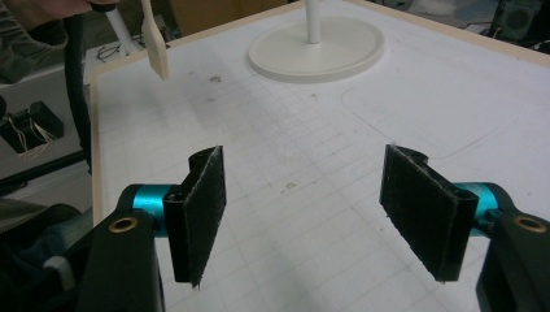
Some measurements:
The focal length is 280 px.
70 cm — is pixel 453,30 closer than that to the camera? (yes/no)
Yes.
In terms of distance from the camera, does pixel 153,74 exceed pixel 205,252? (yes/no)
Yes.
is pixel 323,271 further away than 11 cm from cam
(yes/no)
Yes.
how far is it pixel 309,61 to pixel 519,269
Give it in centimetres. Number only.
37.2
